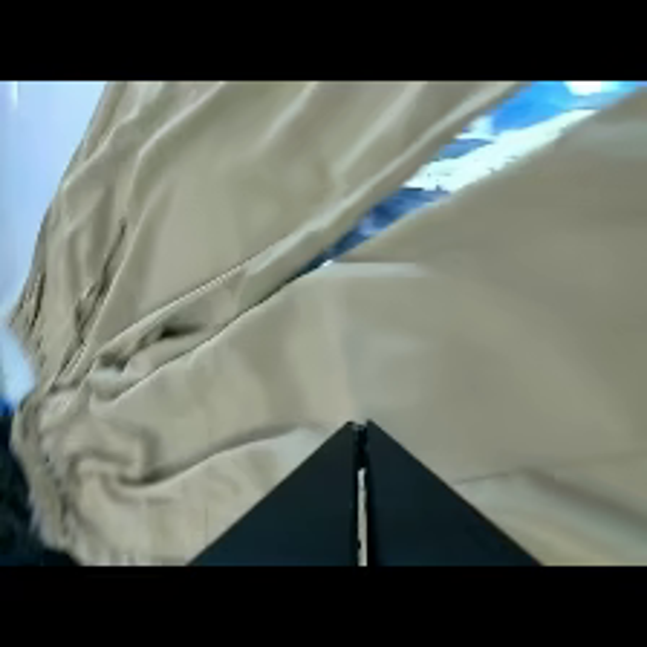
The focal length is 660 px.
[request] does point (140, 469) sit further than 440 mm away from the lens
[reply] yes
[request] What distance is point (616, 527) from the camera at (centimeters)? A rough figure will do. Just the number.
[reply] 29
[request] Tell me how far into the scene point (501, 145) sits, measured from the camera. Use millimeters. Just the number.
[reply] 318
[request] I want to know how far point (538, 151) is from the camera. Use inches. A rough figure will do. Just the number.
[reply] 12
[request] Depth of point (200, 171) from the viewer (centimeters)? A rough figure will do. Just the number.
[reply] 51
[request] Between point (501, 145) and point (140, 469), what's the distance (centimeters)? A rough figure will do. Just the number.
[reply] 47
